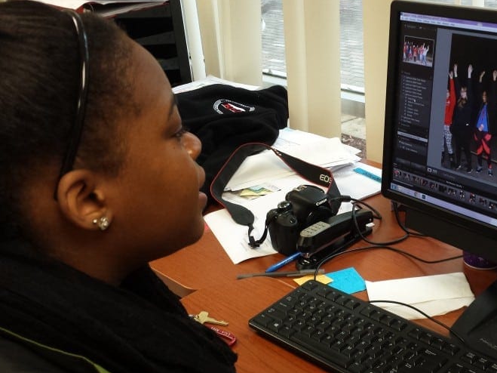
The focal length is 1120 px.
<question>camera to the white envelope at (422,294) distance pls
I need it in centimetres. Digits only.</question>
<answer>158.6</answer>
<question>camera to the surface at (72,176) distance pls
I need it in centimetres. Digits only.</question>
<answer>115.3</answer>
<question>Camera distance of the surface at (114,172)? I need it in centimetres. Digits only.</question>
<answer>119.4</answer>
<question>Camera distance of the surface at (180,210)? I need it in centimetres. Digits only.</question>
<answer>126.5</answer>
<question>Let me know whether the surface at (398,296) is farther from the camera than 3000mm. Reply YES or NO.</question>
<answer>NO</answer>
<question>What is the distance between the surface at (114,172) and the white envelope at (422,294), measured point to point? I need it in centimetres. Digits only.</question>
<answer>55.6</answer>
